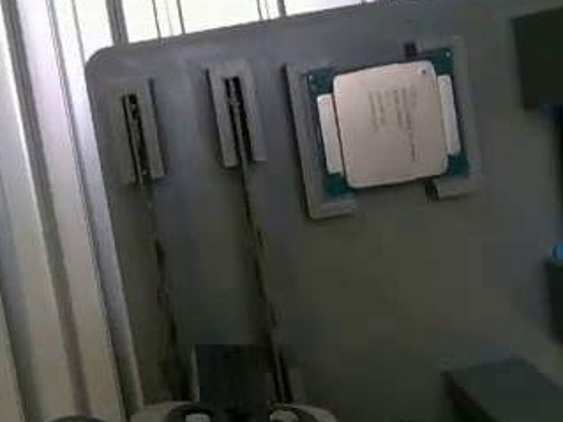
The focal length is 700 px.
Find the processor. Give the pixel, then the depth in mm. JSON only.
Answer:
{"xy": [385, 126], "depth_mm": 257}

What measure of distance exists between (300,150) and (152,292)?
0.258ft

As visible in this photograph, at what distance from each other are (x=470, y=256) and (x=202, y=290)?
10.4 centimetres

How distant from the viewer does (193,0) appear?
0.856ft

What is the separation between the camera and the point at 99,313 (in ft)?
0.89

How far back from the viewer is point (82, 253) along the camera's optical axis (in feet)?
0.88

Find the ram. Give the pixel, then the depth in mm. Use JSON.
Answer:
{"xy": [260, 251], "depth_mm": 267}

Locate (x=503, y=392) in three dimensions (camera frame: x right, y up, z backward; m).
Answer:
(0.076, -0.063, -0.263)

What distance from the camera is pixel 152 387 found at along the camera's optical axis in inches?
10.82

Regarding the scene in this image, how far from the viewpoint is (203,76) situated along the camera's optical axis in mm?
258

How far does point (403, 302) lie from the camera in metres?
0.28

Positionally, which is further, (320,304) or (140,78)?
(320,304)

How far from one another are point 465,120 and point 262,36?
0.262 feet

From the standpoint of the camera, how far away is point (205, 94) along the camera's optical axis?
0.848 ft

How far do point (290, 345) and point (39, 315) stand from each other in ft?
0.33

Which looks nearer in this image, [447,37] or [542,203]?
[447,37]

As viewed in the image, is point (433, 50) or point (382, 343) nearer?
point (433, 50)

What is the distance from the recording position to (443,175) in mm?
266

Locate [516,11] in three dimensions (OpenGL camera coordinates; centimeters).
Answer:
(8.7, 7.5, -27.2)
